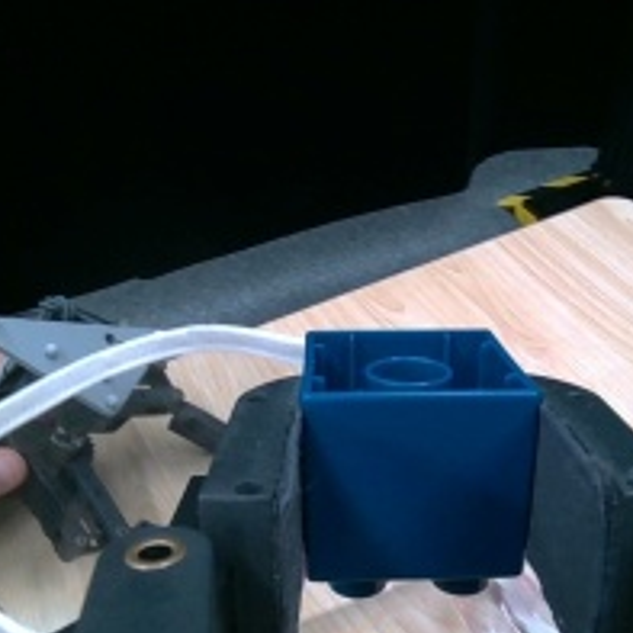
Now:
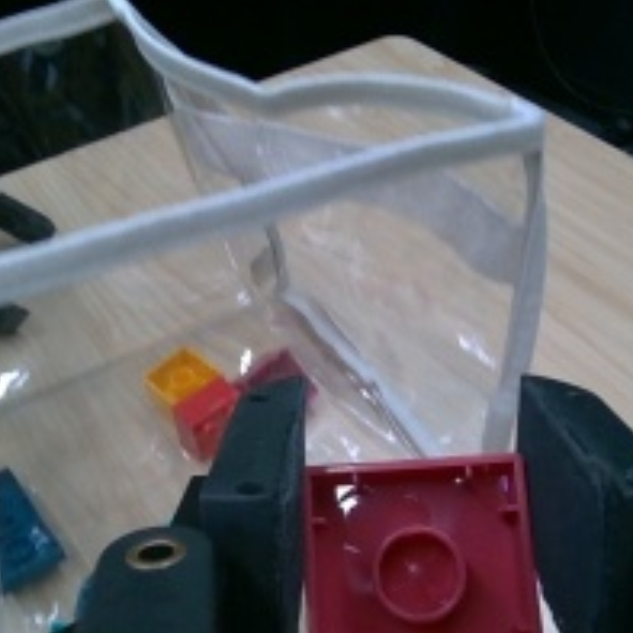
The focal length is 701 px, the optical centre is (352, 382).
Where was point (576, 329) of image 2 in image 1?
out of view
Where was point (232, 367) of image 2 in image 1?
out of view
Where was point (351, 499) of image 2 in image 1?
moved
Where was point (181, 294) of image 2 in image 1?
hidden
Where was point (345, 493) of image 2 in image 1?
moved
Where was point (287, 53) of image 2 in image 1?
[469, 143]
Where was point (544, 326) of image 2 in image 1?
out of view
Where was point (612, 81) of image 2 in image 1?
out of view
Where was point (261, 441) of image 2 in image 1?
on the gripper
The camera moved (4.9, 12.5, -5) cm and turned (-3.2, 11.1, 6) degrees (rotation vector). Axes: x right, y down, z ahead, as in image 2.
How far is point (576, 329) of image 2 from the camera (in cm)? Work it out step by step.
Match in image 1: out of view, so can't triangulate
Depth ≈ 43.0 cm
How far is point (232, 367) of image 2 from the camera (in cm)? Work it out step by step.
Match in image 1: out of view, so can't triangulate
Depth ≈ 40.7 cm
